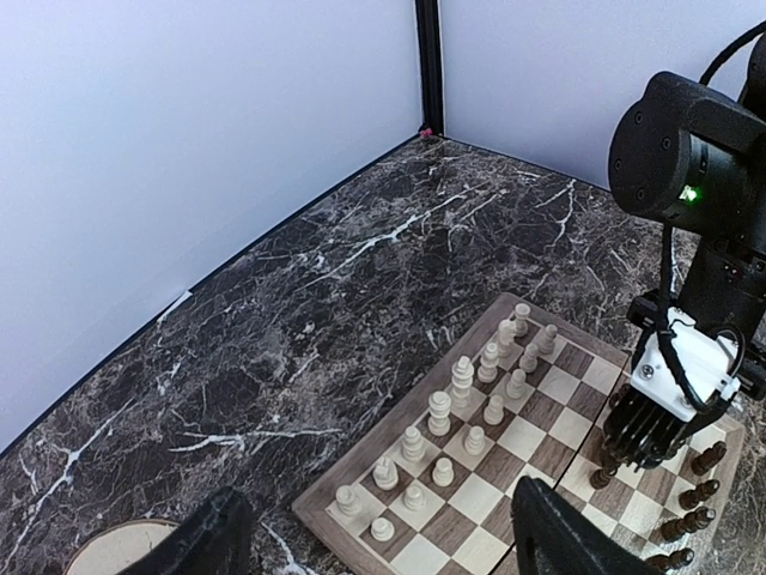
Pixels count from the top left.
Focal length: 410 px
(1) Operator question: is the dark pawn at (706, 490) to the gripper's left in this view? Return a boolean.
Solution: false
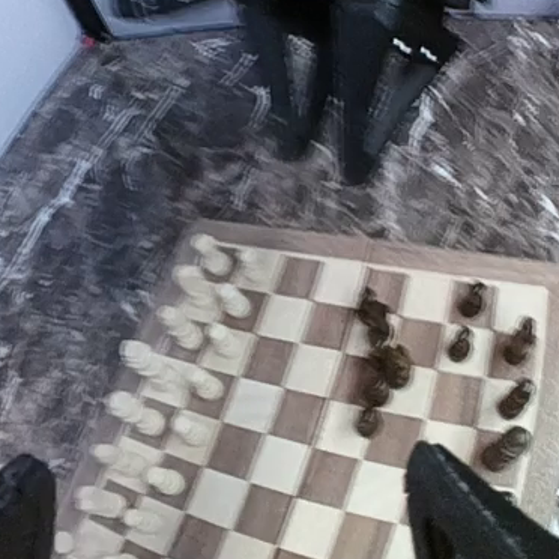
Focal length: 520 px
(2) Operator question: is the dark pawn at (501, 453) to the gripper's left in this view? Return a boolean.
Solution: false
